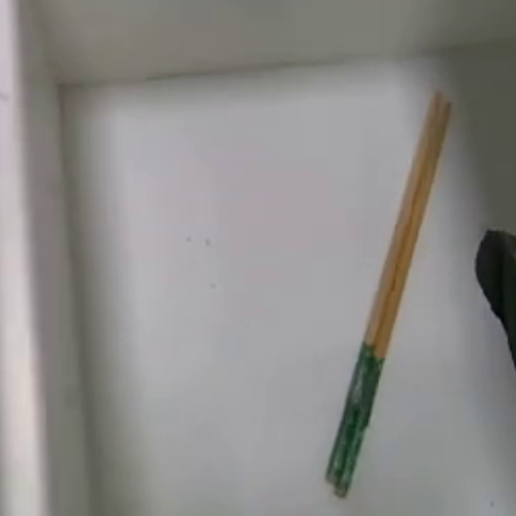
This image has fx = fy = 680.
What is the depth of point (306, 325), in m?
0.39
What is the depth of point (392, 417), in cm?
37.4
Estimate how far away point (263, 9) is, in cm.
36.3
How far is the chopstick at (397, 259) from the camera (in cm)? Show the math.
Actual size: about 24.9 cm
Opposite edges: (335, 491), (442, 95)
Apparent size = sqrt((442 - 335)^2 + (491 - 95)^2) = 410 px
Depth = focal length * actual size / apparent size = 680 * 24.9 / 410 = 41.3 cm
